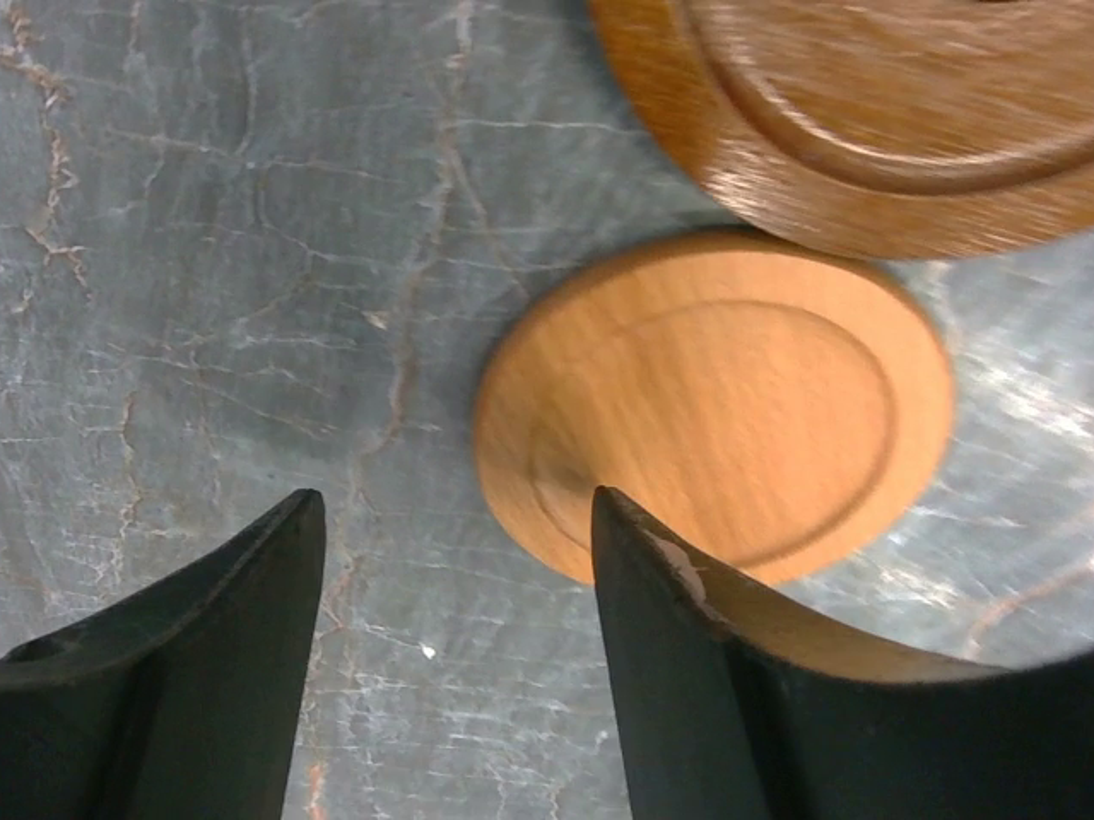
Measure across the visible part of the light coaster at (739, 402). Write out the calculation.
Actual size: about 8.8 cm
Edges: (474, 404), (954, 409)
Size in pixels = sqrt((954 - 474)^2 + (409 - 404)^2) = 480 px
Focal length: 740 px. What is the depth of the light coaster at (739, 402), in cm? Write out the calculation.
Depth = focal length * actual size / size in pixels = 740 * 8.8 / 480 = 13.6 cm
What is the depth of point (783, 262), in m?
0.118
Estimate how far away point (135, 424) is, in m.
0.160
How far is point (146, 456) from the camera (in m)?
0.165
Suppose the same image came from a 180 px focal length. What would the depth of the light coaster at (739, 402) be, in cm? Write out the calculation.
Depth = focal length * actual size / size in pixels = 180 * 8.8 / 480 = 3.3 cm
